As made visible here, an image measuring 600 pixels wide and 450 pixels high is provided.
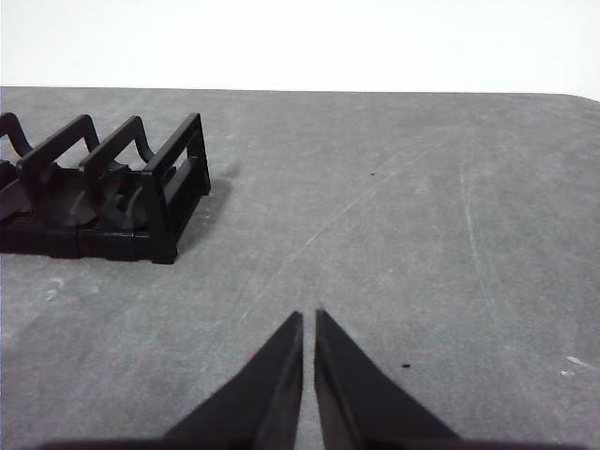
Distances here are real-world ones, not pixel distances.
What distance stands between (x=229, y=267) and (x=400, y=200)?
0.181 metres

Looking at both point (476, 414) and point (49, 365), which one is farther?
point (49, 365)

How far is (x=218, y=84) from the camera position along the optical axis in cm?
69.5

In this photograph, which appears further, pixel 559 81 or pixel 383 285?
pixel 559 81

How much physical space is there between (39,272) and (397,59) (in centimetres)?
57.1

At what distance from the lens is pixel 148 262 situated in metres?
0.326

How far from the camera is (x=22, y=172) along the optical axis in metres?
0.297

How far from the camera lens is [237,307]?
28.7 centimetres

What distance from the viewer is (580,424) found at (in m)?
0.220

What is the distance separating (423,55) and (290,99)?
22.0 centimetres

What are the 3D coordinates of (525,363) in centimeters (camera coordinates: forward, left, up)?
(25.2, -12.9, -8.3)

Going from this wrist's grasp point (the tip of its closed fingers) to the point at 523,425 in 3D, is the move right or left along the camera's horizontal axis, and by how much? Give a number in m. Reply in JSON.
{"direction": "right", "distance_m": 0.111}

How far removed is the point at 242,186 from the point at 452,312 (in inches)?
9.35

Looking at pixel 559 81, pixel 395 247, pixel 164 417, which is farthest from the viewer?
pixel 559 81

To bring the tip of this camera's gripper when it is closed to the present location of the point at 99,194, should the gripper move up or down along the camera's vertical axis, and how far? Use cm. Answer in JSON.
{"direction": "up", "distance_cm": 5.1}

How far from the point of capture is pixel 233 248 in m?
0.341

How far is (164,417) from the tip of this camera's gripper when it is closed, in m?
0.143

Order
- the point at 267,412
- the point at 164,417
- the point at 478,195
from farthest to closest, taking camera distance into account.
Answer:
the point at 478,195 > the point at 164,417 > the point at 267,412

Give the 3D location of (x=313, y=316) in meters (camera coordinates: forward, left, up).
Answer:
(0.282, -0.004, -0.062)

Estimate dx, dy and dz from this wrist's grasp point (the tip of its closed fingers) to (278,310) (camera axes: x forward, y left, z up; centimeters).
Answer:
(16.2, 2.0, -2.9)

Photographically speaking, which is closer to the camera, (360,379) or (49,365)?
(360,379)

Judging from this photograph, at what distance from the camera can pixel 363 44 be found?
65.6 cm

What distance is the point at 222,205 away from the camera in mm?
396

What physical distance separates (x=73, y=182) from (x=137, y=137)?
8.2cm

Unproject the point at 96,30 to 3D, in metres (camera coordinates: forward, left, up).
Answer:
(0.653, 0.325, 0.297)

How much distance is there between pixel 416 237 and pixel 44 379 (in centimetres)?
27.8

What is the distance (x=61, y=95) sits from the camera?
65.7 centimetres
